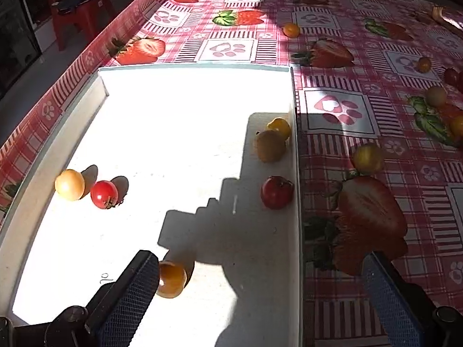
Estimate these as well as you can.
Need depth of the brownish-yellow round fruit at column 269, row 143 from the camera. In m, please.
0.222 m
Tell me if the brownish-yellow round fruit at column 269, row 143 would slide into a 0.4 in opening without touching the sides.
Nope
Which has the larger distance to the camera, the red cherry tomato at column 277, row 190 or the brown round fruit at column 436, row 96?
The brown round fruit
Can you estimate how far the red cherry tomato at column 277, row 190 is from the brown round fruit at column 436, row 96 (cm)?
22.4 cm
